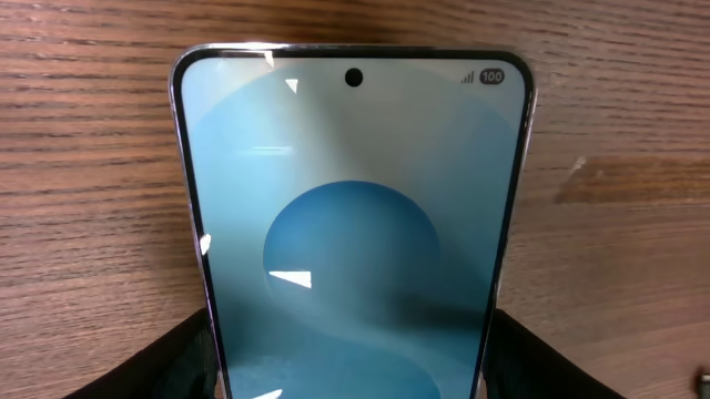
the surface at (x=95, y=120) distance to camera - 73 millimeters.
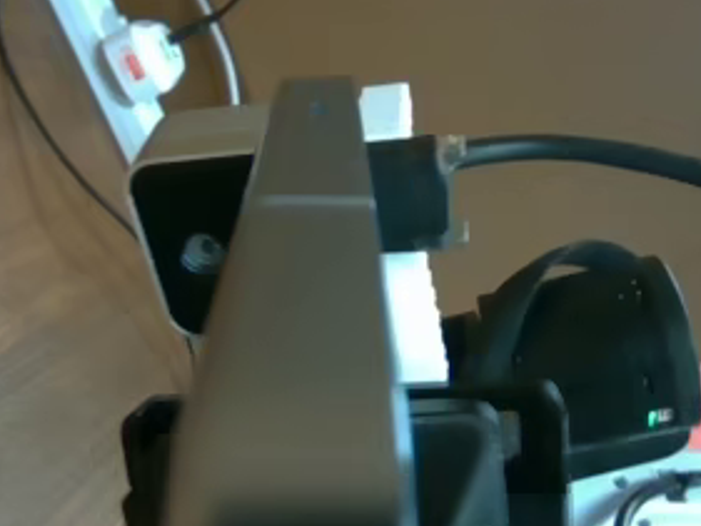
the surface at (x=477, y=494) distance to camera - 137 millimeters.
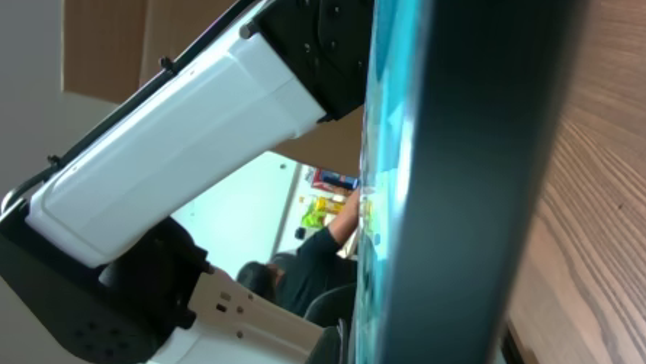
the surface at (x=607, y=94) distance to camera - 459 millimeters.
